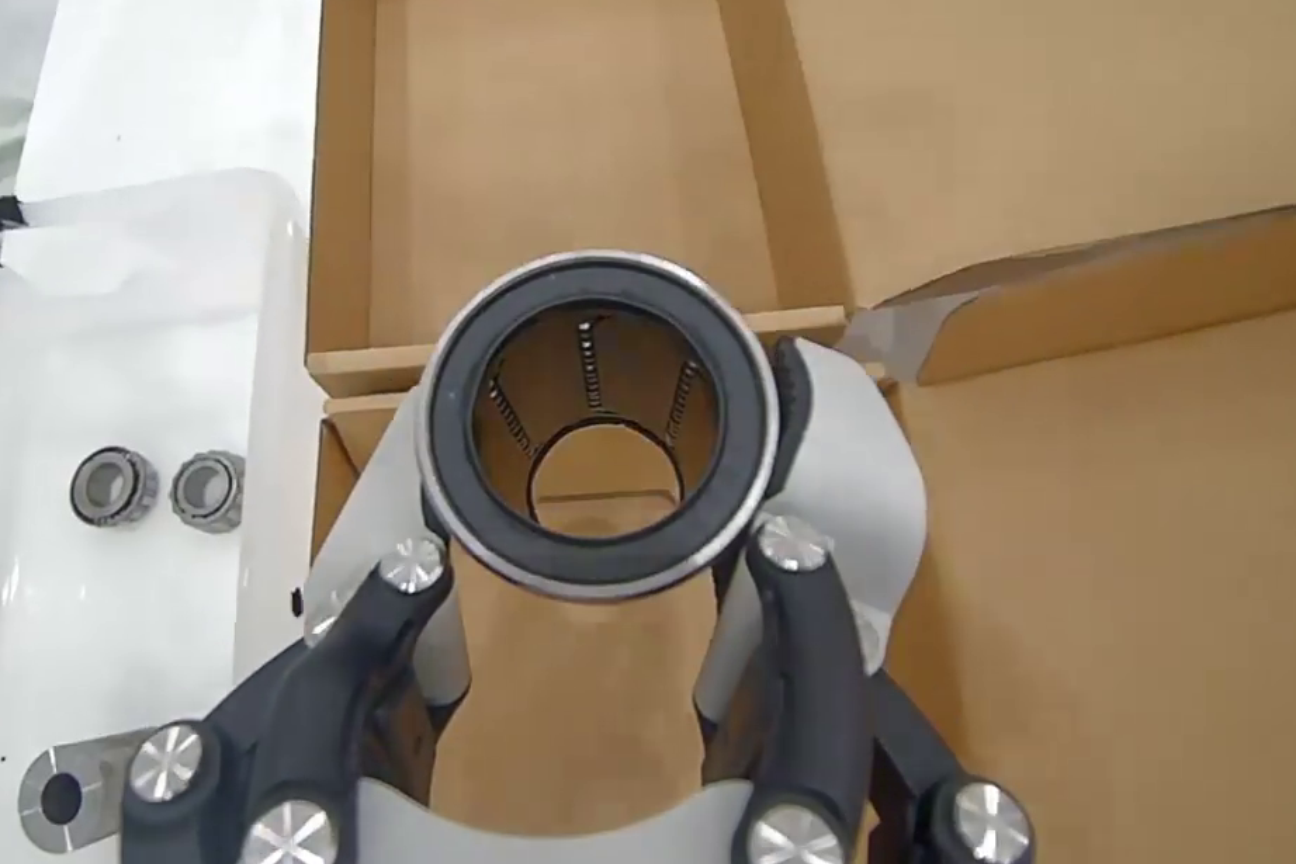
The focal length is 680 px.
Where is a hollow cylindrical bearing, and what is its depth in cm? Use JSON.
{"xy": [111, 483], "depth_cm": 31.9}
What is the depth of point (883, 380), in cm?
23.1
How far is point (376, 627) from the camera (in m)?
0.082
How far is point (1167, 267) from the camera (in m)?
0.156
